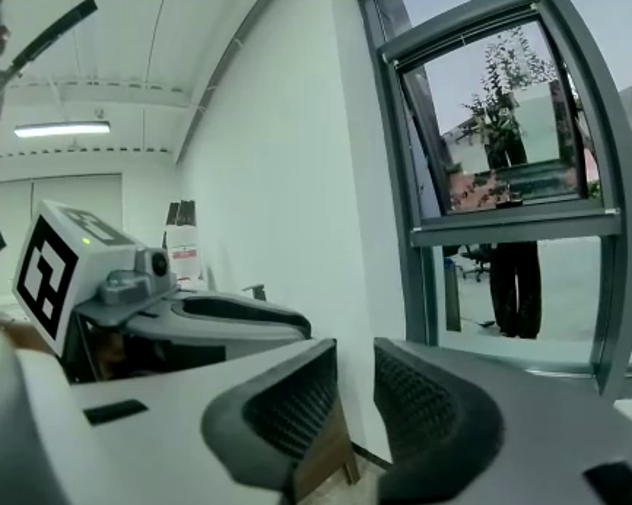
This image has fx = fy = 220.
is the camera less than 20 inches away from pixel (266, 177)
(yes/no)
no

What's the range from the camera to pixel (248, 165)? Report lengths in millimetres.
1312 millimetres

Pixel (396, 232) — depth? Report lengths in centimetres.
85.3 centimetres

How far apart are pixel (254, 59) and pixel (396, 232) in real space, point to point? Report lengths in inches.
59.2 inches

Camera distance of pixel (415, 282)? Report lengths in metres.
0.884 metres

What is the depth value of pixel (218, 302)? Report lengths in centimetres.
16.7 centimetres

